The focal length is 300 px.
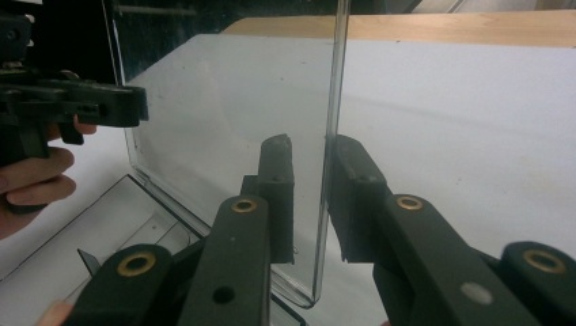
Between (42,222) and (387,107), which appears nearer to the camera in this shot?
(387,107)

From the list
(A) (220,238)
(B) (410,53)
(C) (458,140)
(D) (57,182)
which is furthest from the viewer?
(B) (410,53)

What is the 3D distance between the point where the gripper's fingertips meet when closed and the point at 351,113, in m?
0.16

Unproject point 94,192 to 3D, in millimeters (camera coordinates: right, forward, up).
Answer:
(-200, 304, -31)

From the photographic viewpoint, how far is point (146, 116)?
0.668 feet

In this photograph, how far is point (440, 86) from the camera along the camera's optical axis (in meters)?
0.24

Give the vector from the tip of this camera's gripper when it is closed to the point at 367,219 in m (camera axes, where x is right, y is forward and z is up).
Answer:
(0.013, -0.031, -0.009)

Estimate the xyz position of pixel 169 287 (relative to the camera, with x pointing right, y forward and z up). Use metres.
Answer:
(-0.022, 0.056, -0.024)

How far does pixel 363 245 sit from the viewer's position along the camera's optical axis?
0.08m

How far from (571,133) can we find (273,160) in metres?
0.20

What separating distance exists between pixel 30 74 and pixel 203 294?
10.35 inches

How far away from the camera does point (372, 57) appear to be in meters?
0.30

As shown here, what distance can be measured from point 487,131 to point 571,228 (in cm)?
7.6

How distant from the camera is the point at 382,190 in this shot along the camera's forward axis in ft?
0.26

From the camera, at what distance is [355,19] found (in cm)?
42.0

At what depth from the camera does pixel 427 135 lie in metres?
0.21

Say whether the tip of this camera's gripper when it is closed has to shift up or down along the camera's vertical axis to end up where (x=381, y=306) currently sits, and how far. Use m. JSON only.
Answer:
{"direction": "down", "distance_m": 0.065}

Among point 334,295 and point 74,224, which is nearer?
point 334,295

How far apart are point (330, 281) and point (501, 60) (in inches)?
8.87

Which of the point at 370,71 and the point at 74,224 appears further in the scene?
the point at 370,71

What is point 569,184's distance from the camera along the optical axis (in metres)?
0.16

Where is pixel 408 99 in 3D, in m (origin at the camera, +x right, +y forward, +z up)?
(0.100, 0.244, 0.052)

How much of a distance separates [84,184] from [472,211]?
361 mm

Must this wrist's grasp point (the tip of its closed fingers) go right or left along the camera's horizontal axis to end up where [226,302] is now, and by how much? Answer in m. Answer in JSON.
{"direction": "left", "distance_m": 0.019}

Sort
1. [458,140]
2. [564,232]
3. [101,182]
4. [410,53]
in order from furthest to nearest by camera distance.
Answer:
[101,182] → [410,53] → [458,140] → [564,232]

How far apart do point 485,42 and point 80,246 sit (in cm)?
40.1

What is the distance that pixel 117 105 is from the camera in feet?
0.62
